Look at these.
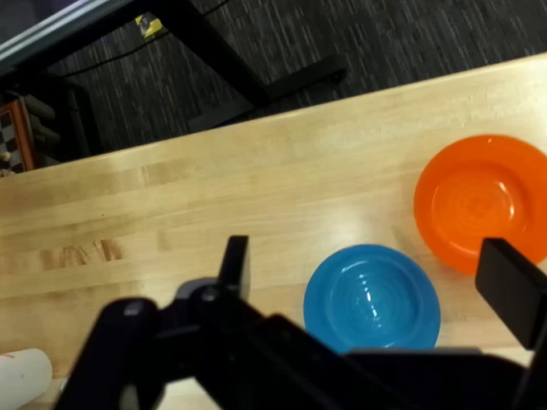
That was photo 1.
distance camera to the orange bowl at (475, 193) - 15 inches
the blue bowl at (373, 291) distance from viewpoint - 16 inches
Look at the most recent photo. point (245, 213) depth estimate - 18 inches
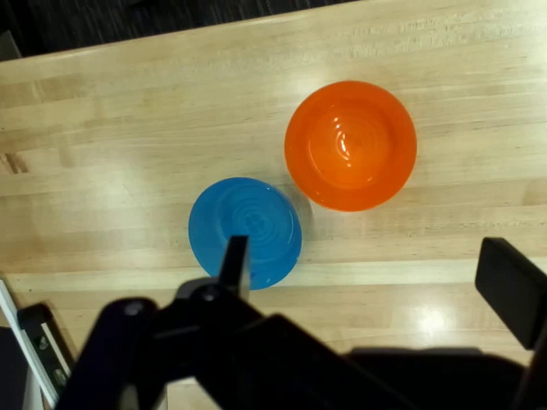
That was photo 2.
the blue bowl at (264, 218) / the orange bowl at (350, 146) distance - 5 inches
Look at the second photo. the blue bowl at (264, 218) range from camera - 18 inches
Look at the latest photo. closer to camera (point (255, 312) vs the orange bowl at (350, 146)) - point (255, 312)
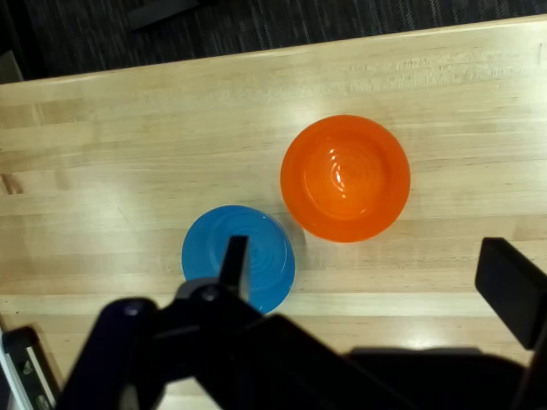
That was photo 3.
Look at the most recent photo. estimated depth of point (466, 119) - 16 inches
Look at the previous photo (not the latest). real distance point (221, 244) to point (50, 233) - 9 inches
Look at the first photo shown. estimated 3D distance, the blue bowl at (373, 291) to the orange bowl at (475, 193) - 5 inches
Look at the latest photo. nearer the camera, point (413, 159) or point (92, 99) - point (413, 159)
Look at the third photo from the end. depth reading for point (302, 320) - 17 inches
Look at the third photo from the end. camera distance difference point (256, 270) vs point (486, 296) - 12 inches
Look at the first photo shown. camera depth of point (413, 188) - 16 inches
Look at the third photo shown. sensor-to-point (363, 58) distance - 16 inches
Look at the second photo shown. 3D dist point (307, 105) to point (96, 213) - 12 inches
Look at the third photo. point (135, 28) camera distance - 58 inches
